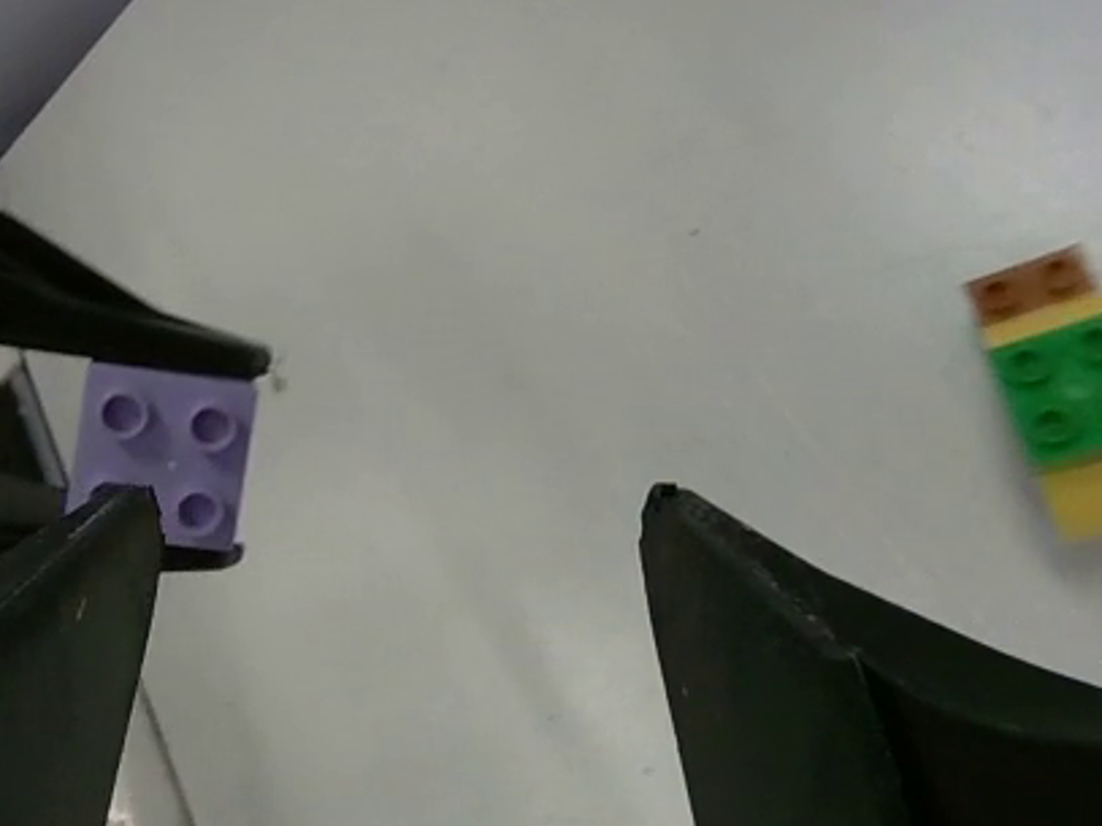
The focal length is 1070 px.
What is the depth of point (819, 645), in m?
0.09
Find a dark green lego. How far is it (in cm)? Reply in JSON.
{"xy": [1084, 396], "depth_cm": 25.4}
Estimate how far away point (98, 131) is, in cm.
62.3
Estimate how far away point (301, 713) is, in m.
0.44
